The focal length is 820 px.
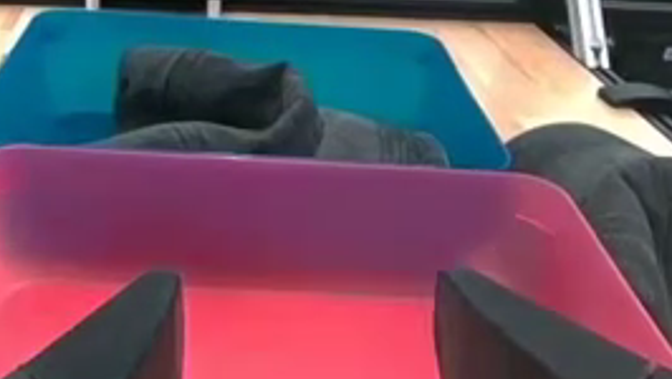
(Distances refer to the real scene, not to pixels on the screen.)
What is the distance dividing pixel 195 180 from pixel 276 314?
0.232ft

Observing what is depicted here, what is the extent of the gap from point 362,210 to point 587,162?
0.15 metres

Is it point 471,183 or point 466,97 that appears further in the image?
point 466,97

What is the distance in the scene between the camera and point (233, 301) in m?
0.37

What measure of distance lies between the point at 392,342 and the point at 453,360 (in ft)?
0.89

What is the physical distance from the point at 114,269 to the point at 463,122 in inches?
8.14

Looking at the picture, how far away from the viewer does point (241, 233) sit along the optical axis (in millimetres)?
370

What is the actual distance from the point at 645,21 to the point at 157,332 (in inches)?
32.58

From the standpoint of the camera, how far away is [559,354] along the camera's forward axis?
3.18 inches

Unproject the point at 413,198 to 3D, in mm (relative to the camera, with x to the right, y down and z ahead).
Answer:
(33, 4, 368)

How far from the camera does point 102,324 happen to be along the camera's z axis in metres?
0.09

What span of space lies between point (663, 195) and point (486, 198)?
4.33 inches

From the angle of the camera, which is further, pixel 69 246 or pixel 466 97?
pixel 466 97

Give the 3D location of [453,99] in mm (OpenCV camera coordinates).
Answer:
(67, -53, 489)

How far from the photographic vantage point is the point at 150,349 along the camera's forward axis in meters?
0.08

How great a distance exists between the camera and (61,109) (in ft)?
1.71

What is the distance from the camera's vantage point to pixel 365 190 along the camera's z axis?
1.196 ft

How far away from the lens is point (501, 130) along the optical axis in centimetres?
59.4

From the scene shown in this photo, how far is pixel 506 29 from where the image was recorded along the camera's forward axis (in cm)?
79.6

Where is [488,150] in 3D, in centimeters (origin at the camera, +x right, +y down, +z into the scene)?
(7.4, -2.0, 41.7)
